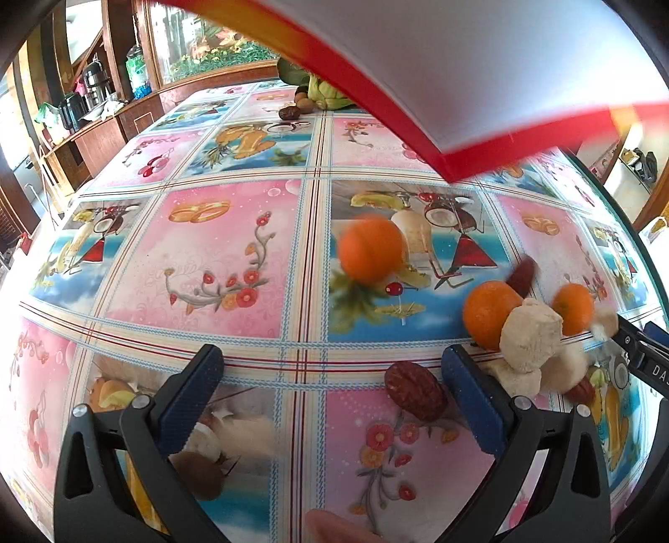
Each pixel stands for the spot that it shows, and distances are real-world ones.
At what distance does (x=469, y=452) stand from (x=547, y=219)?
0.220 m

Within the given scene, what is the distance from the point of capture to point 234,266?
14.3 centimetres

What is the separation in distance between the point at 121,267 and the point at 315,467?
179 millimetres

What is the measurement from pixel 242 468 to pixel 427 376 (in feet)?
0.286

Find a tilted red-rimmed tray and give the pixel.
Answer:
(481, 163)

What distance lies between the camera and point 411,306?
12.8 cm

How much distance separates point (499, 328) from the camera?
3.66 inches

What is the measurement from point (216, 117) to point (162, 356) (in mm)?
343

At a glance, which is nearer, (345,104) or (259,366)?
(259,366)

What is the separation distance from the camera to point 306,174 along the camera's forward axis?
19.5 cm

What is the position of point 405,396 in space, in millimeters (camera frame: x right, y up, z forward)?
(29, -47, 90)

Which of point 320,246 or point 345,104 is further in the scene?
point 345,104

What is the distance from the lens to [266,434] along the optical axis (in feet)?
0.299

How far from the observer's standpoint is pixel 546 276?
5.51 inches

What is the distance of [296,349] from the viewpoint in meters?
0.115

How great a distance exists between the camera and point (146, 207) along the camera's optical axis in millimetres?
180

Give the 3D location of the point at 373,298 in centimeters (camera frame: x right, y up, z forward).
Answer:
(2.1, -1.2, 13.1)

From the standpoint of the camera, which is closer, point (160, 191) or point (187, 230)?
point (187, 230)
